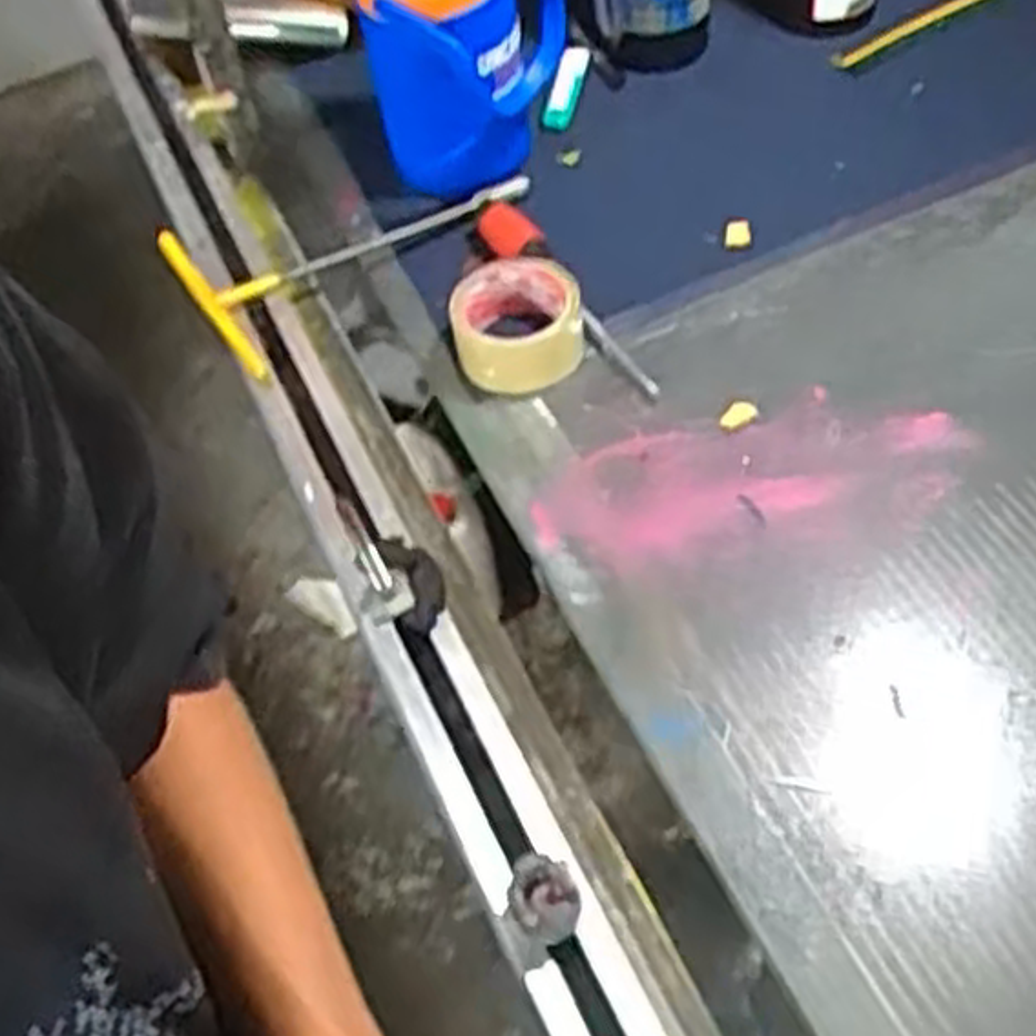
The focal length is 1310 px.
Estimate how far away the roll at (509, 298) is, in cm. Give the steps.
Edges: (516, 258), (516, 398)
Physical span ≈ 10.2 cm
Span in the image = 398 - 258 = 140 px
Distance = focal length · physical span / span in the image = 1310 · 10.2 / 140 = 95.4 cm
